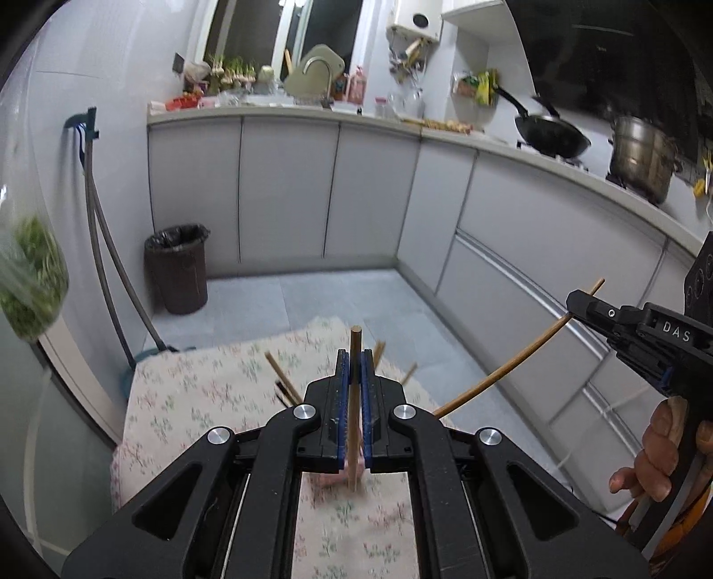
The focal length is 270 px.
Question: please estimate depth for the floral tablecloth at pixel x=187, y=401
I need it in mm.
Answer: 396 millimetres

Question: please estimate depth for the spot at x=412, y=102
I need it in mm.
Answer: 1386 millimetres

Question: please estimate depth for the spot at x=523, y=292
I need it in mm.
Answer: 744 millimetres

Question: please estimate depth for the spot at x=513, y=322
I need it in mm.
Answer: 792 millimetres

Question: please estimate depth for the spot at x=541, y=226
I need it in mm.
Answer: 656 millimetres

